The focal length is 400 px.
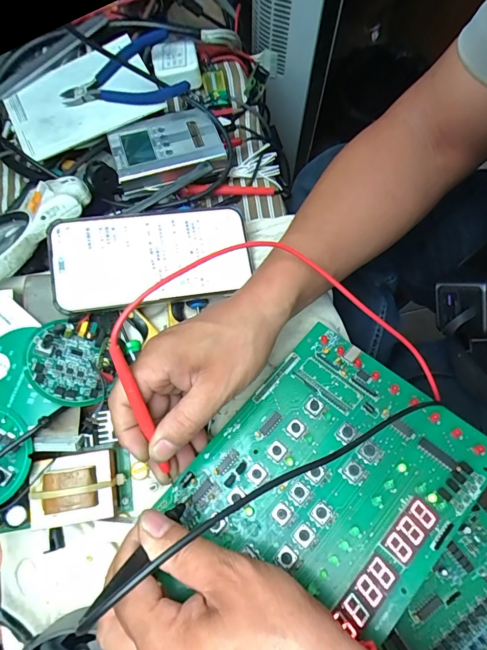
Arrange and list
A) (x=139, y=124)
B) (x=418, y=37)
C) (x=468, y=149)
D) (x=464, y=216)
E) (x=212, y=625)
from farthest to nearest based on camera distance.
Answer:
1. (x=418, y=37)
2. (x=464, y=216)
3. (x=139, y=124)
4. (x=468, y=149)
5. (x=212, y=625)

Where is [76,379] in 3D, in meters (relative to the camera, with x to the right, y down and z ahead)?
(-0.125, 0.041, 0.298)

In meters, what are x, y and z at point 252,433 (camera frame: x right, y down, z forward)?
(0.007, 0.083, 0.303)

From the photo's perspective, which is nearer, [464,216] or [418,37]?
[464,216]

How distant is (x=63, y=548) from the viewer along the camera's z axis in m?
0.31

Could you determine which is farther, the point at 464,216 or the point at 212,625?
the point at 464,216

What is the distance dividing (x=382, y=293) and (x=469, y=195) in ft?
0.46

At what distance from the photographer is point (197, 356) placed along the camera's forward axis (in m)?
0.26

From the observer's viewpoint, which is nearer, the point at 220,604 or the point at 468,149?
the point at 220,604

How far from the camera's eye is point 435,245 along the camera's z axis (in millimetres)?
441

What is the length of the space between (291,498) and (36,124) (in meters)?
0.38

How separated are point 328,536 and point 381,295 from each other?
0.832 feet

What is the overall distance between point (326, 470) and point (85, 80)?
15.35 inches

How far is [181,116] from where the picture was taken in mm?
386

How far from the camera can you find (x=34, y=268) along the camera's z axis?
360 mm

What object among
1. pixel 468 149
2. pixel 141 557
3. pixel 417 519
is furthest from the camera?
pixel 468 149

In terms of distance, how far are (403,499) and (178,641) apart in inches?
6.49

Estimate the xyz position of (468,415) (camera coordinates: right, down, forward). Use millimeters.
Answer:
(258, 104, 458)

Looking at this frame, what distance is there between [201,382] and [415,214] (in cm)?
23.7

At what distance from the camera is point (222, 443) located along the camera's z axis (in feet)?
0.99

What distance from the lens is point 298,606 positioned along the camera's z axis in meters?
0.19

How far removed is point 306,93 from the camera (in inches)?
30.22

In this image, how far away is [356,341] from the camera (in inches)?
16.75
